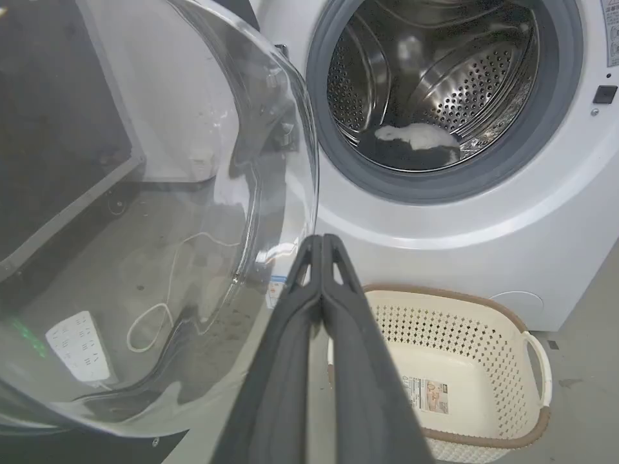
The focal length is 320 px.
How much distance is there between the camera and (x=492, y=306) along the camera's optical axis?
52.6cm

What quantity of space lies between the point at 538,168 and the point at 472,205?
4.02 inches

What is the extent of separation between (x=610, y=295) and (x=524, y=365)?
43.8 cm

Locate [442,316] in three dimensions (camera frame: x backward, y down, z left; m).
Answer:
(-0.581, 0.159, -0.247)

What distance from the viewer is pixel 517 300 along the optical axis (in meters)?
0.56

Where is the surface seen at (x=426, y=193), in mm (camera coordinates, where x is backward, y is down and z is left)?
(-486, -60, -183)

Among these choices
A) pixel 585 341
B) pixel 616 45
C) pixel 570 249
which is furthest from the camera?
pixel 585 341

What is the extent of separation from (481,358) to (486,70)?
584 mm

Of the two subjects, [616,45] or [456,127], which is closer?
[616,45]

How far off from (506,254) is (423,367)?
266mm

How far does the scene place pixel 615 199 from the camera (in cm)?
41.1

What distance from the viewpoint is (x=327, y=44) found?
38.4 cm

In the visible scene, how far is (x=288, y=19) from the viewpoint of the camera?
37.9 centimetres

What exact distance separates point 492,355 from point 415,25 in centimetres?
68.2

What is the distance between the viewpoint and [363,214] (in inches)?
20.93

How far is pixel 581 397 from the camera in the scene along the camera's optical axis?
0.53m

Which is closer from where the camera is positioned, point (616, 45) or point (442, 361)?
point (616, 45)

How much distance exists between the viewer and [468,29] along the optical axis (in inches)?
24.69

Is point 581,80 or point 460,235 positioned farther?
point 460,235

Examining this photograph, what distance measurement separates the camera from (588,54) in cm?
33.5

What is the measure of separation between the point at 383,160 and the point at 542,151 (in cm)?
25.2

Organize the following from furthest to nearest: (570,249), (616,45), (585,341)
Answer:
(585,341)
(570,249)
(616,45)

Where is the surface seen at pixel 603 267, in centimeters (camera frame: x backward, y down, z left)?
(-74.6, 9.2, -74.7)
